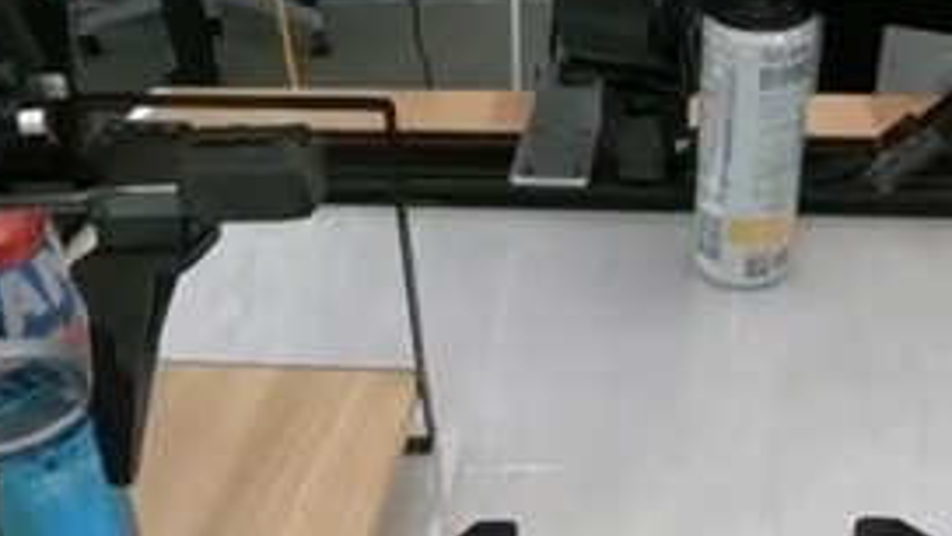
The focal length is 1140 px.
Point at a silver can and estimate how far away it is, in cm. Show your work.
Pixel: (761, 29)
Opposite edges: (697, 136), (802, 140)
Apparent span = √((802 - 697)² + (140 - 136)²) = 105 px
Physical span ≈ 5.4 cm
Depth = focal length · physical span / apparent span = 1140 · 5.4 / 105 = 58.6 cm
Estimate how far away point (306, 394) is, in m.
0.50
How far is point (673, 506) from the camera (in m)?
0.51
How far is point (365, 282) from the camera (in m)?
0.65
